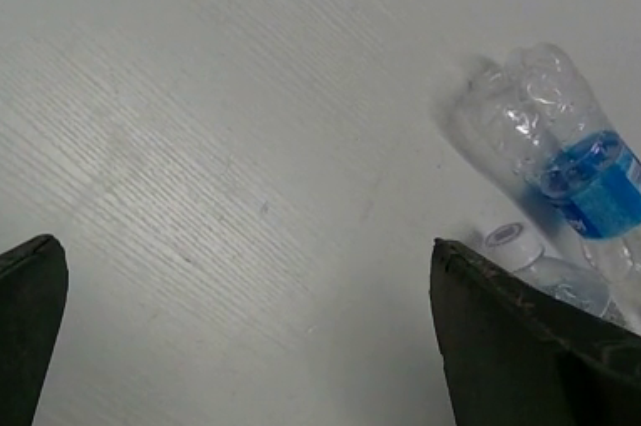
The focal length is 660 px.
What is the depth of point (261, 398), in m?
0.355
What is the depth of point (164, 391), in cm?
33.6
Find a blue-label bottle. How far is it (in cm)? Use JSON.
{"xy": [591, 182], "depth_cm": 38.8}
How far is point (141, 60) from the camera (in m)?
0.347
